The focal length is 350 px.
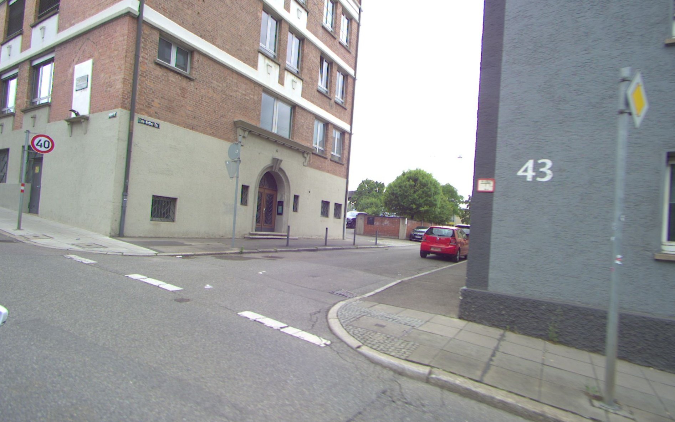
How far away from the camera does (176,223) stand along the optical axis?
13.2m

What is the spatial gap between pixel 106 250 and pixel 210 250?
2.89m

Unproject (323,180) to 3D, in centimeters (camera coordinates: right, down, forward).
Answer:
(-87, -179, 2152)

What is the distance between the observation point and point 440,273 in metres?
10.3

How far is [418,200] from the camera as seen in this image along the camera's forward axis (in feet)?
120

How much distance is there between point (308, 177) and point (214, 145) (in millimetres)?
6611

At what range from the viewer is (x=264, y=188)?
1807 centimetres

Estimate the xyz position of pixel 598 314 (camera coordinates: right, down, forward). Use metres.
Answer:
(3.45, 1.31, 4.61)

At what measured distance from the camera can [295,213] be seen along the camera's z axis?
758 inches

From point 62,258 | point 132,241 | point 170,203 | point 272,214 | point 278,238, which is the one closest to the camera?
point 62,258

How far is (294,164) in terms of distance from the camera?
62.5ft

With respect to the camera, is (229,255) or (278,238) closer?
(229,255)

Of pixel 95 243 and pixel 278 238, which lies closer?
pixel 95 243

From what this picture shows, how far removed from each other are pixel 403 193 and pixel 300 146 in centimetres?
1970

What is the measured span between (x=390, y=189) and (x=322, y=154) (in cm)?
1707

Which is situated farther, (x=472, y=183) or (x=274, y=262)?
(x=274, y=262)

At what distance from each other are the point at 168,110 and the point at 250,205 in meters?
5.26

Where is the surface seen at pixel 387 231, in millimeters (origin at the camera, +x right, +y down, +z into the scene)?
(4538, 1789, 31912)

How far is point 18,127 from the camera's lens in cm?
1616

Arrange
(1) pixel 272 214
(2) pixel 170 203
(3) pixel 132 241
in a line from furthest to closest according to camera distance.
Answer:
(1) pixel 272 214, (2) pixel 170 203, (3) pixel 132 241

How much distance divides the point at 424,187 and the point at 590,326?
3340 centimetres

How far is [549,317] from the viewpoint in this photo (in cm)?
487

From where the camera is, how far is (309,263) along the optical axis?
10964 millimetres
